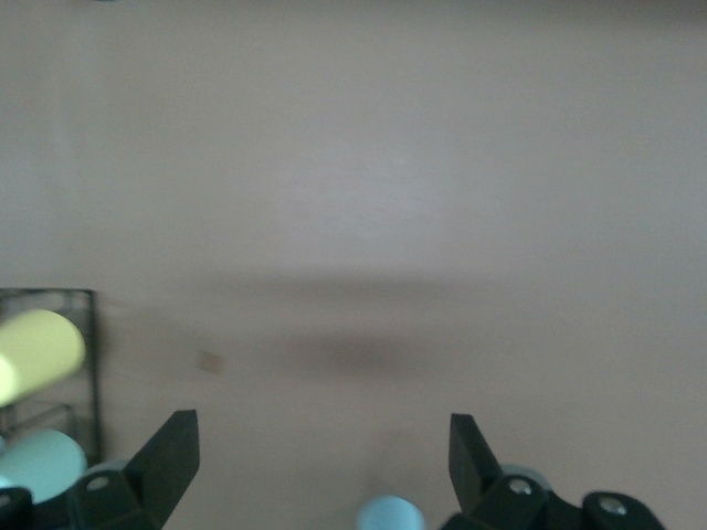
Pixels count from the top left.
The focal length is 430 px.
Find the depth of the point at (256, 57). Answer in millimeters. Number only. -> 478
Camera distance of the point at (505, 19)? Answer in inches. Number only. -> 18.5
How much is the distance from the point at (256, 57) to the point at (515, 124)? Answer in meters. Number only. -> 0.300
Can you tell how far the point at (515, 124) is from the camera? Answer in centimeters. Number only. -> 47.8
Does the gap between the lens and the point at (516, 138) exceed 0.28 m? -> yep
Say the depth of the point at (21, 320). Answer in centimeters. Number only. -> 41.7
